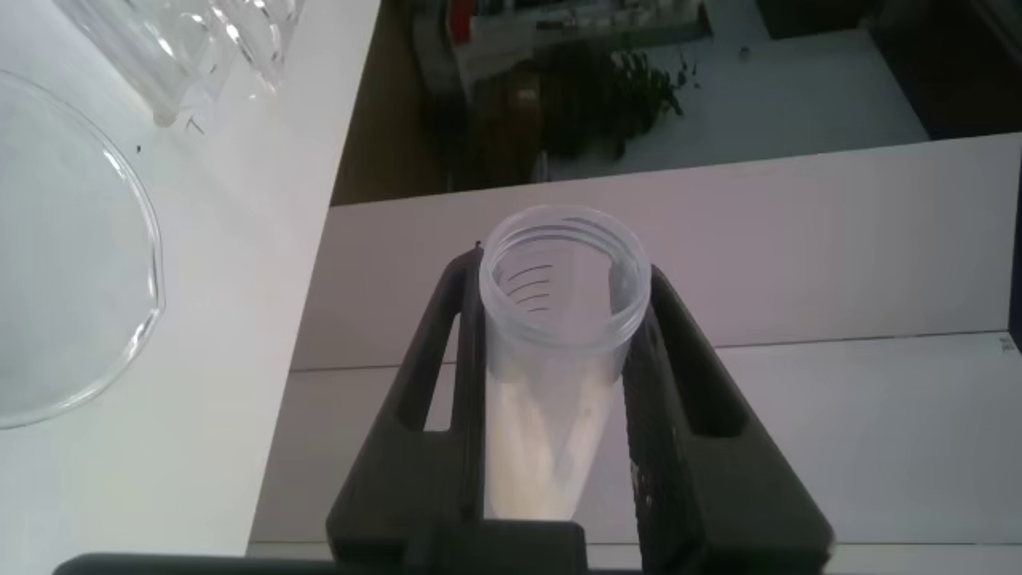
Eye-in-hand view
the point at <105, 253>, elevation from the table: 0.0 cm.
